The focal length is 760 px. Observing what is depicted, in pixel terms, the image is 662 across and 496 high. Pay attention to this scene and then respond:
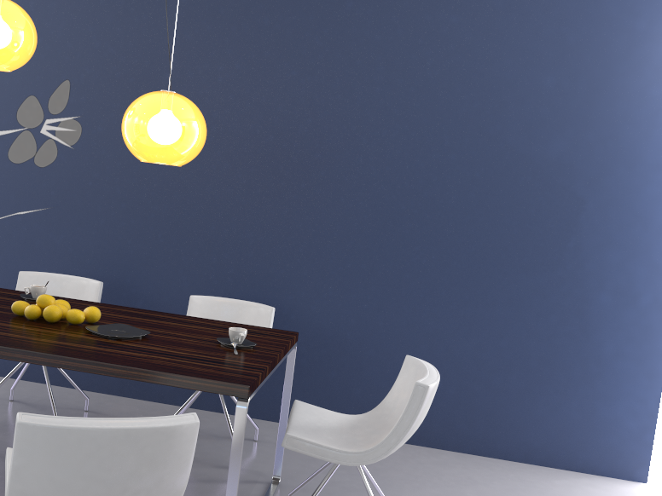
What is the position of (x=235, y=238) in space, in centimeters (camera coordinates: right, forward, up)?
(-61, 477, 6)

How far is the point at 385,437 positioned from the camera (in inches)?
118

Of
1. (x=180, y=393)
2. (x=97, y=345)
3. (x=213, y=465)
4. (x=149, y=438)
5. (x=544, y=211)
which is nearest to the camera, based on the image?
(x=149, y=438)

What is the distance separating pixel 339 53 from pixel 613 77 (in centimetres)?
161

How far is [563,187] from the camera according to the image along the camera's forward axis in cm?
453

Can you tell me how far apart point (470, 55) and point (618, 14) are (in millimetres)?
866

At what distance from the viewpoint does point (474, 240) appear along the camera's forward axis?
4.60 metres

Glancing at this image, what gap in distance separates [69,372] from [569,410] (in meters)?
3.18

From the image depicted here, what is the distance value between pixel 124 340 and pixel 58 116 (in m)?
2.32

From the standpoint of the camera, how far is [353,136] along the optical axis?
4.65 m

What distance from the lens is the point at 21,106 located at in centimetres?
487

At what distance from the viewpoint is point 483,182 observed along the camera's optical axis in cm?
458

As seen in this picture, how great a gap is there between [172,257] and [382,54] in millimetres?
1826

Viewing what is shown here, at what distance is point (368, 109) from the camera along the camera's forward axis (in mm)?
4629

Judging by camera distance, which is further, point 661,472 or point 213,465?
point 661,472

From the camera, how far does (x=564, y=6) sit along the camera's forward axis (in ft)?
14.7

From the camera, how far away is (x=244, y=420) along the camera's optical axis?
267 cm

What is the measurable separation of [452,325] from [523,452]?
879 millimetres

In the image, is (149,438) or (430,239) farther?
(430,239)

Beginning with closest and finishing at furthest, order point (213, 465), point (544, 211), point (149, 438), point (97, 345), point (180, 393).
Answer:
point (149, 438) → point (97, 345) → point (213, 465) → point (544, 211) → point (180, 393)

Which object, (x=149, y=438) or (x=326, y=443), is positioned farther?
(x=326, y=443)

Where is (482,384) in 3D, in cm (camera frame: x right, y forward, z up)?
(92, 465, -84)

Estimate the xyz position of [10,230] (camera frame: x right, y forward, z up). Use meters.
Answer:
(-2.12, 4.94, 0.12)
